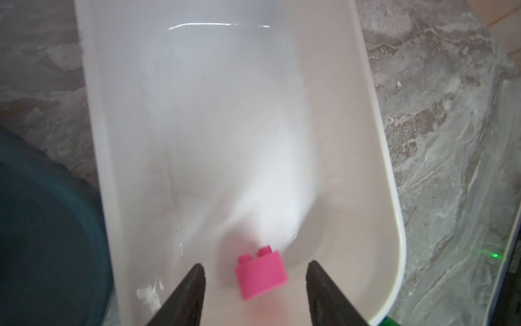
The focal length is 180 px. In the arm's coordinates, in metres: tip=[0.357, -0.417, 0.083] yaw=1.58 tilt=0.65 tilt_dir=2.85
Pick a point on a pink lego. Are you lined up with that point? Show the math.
Pink lego: pixel (261, 273)
Going straight down, the gripper lands at: (236, 244)
Offset right in the picture ≈ 0.013 m
Offset up in the picture ≈ -0.011 m
Picture right, in the arm's axes = (cos(yaw), sin(yaw)) = (cos(1.58), sin(1.58)) = (-0.009, 1.000)
Picture up, in the arm's axes = (-sin(yaw), cos(yaw)) = (-1.000, -0.009)
Move = offset right × picture right + offset up × picture up = 0.013 × (-0.009, 1.000) + (-0.011) × (-1.000, -0.009) = (0.011, 0.013) m
New position = tip + move = (0.357, -0.417) + (0.011, 0.013) = (0.368, -0.404) m
Distance to move = √(0.011² + 0.013²) = 0.017 m
Lined up (within 0.02 m)? 0.017 < 0.02, so yes
